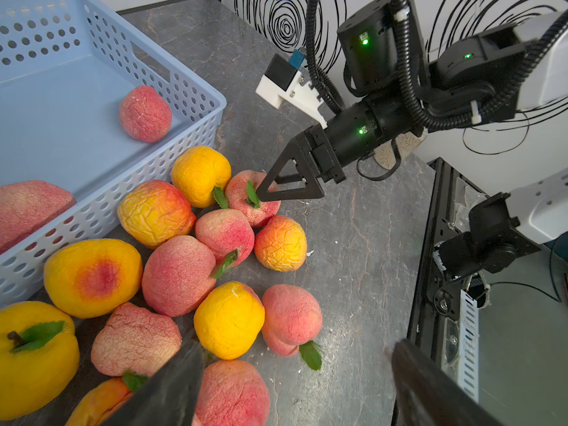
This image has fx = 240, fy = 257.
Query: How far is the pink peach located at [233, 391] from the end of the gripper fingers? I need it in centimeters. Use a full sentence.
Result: The pink peach located at [233, 391] is located 14.0 cm from the end effector's fingertips.
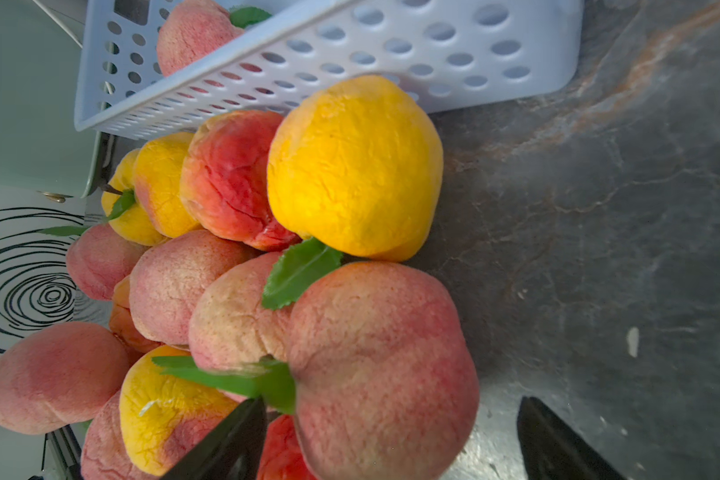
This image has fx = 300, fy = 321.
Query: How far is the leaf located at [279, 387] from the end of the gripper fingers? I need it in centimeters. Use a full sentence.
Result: The leaf located at [279, 387] is located 3.6 cm from the end effector's fingertips.
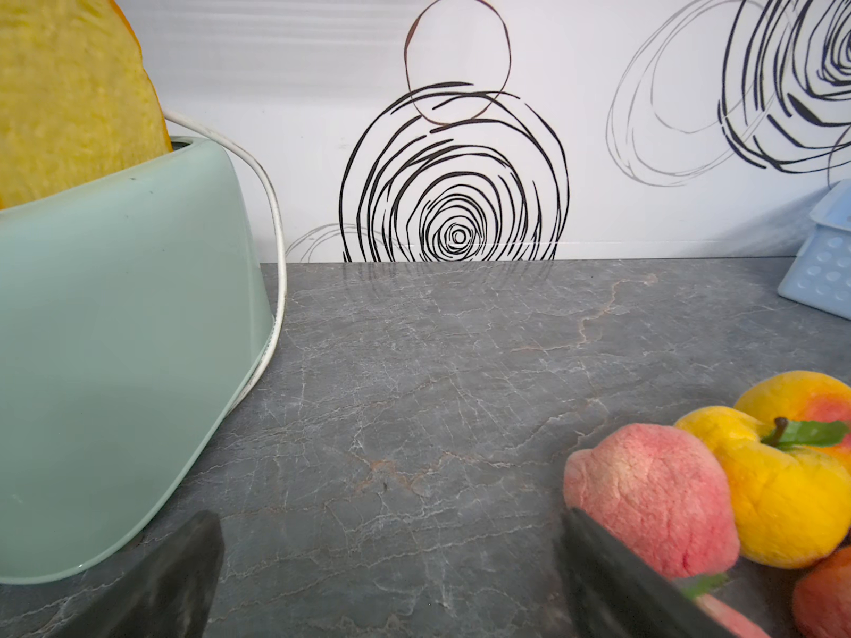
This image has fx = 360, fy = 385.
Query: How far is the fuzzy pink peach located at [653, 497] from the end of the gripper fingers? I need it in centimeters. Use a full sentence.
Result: The fuzzy pink peach located at [653, 497] is located 13.6 cm from the end effector's fingertips.
